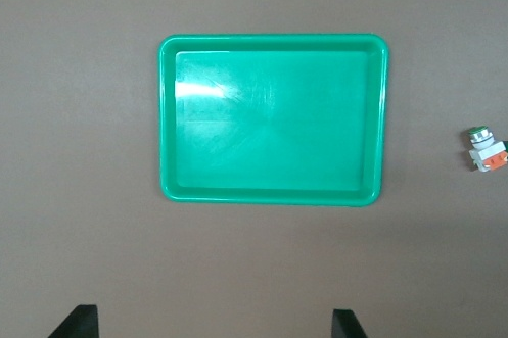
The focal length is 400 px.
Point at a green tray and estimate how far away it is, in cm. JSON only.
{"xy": [273, 117], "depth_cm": 61.5}
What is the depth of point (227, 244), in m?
0.653
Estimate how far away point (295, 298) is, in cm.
66.0
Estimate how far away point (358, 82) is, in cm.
59.8
